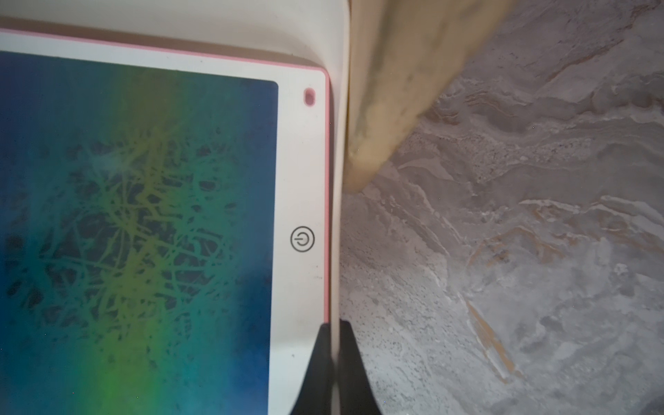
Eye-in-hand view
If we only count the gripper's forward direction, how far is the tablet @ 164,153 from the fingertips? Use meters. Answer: 0.052 m
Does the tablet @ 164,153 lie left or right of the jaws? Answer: left
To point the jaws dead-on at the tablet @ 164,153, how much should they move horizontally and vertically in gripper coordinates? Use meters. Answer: left by 0.086 m; up by 0.057 m
